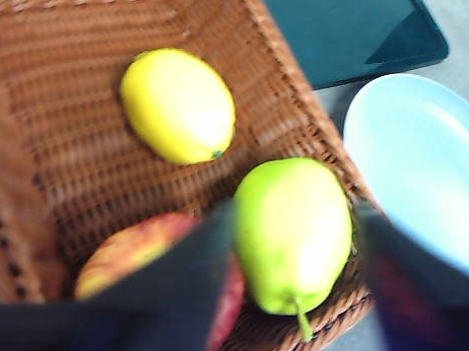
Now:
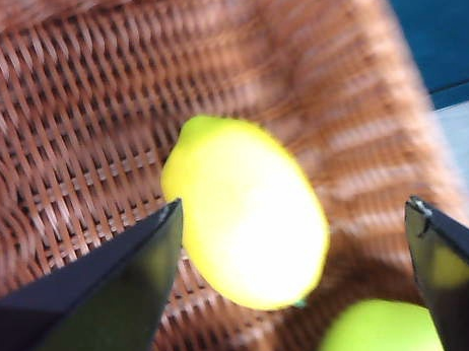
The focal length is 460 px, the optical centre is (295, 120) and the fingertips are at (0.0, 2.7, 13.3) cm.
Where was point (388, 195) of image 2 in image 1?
[276, 110]
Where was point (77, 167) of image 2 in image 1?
[55, 96]
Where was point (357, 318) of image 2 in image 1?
[263, 167]
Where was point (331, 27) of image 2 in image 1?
[229, 14]
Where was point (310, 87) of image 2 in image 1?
[218, 57]
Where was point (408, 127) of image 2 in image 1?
[283, 60]
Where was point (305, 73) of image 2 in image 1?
[214, 48]
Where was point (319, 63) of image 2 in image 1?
[223, 38]
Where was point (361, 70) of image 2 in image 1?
[251, 33]
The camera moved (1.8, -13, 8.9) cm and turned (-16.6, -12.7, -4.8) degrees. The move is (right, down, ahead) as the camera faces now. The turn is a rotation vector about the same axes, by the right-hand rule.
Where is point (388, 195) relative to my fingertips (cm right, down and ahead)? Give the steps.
In image 1: (276, 110)
Lens distortion: small
Without the rotation = (276, 110) rotated by (16.6, 12.7, 4.8) degrees = (388, -27)
Parallax in y = -27 - 195 = -222 px
Pixels from centre = -27 - 120 = -147 px
Depth = (focal length * move down - pixels from centre * move ahead) / parallax = (460 * (-13) - (-147) * 8.9) / (-222) = (-5980 - (-1308.3)) / (-222) = -4671.7 / (-222) = 21.0 cm
Right of the camera = (x - centre x) * depth / focal length = (388 - 295) * 21.0 / 460 = 4.2 cm
Down from the camera = (y - centre y) * depth / focal length = (195 - 120) * 21.0 / 460 = 3.4 cm
Offset = (right, down, depth) - fingertips = (4.2, 3.4, 21.0) - (0.0, 2.7, 13.3) = (4.2, 0.7, 7.7) cm
Between the fingers? no
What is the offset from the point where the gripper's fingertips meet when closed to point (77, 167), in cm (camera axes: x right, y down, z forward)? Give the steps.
In image 1: (55, 96)
Lens distortion: small
Without the rotation = (55, 96) rotated by (16.6, 12.7, 4.8) degrees = (171, -52)
Parallax in y = -52 - 167 = -219 px
Pixels from centre = -52 - 120 = -172 px
Depth = (focal length * move down - pixels from centre * move ahead) / parallax = (460 * (-13) - (-172) * 8.9) / (-219) = (-5980 - (-1530.8)) / (-219) = -4449.2 / (-219) = 20.3 cm
Right of the camera = (x - centre x) * depth / focal length = (77 - 295) * 20.3 / 460 = -9.6 cm
Down from the camera = (y - centre y) * depth / focal length = (167 - 120) * 20.3 / 460 = 2.1 cm
Offset = (right, down, depth) - fingertips = (-9.6, 2.1, 20.3) - (0.0, 2.7, 13.3) = (-9.6, -0.6, 7.0) cm
Between the fingers? no
